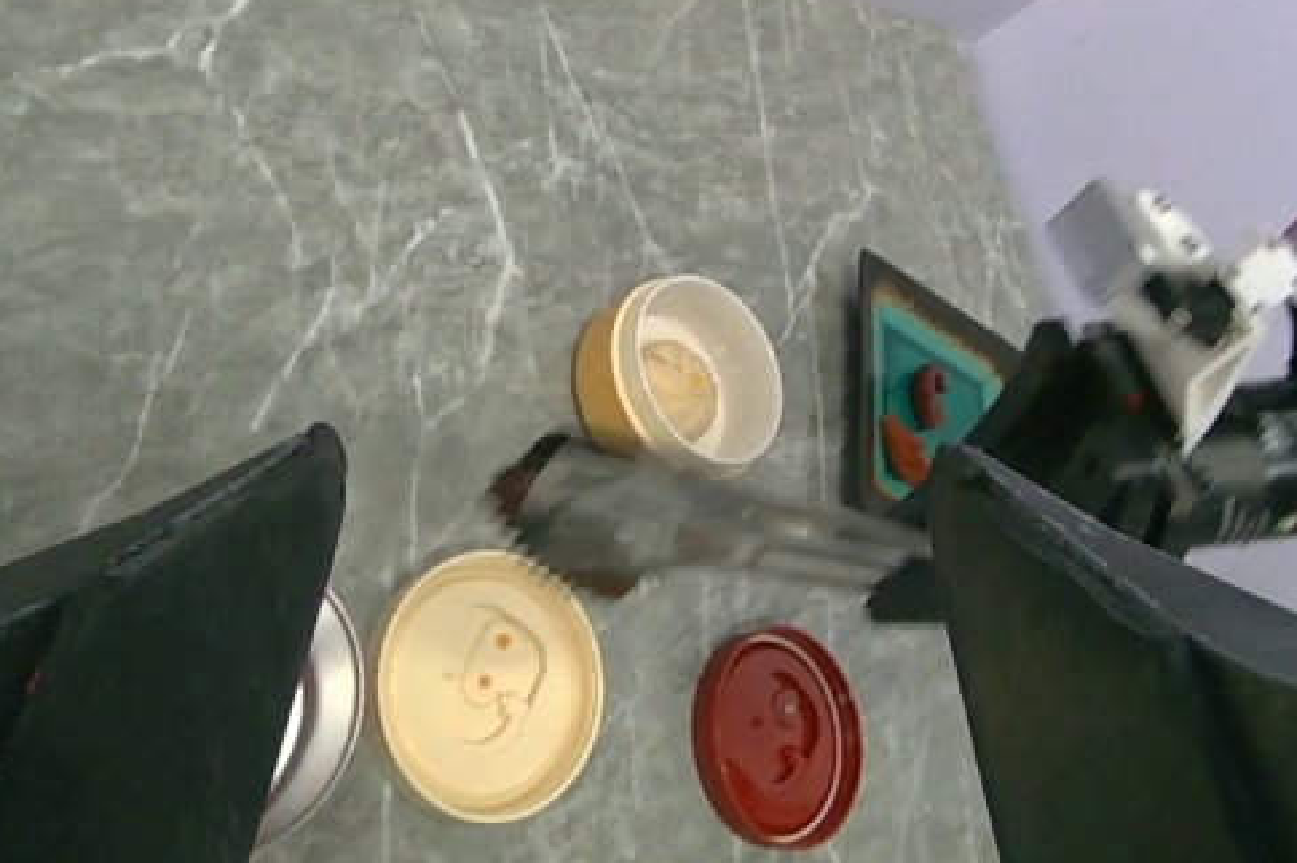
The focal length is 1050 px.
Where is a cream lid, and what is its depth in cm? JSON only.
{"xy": [491, 679], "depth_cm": 48.0}
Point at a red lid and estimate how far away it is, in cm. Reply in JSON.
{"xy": [775, 730], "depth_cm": 58.1}
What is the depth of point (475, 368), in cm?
54.2
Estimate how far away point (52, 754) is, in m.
0.082
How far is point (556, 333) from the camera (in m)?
0.586
